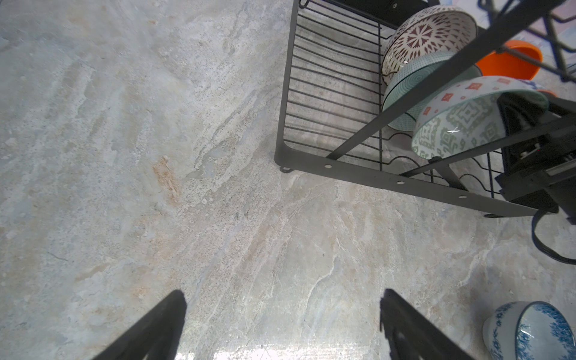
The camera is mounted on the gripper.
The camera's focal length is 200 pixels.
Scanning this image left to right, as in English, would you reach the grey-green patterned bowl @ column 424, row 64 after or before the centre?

after

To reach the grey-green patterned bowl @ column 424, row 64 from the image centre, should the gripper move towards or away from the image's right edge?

towards

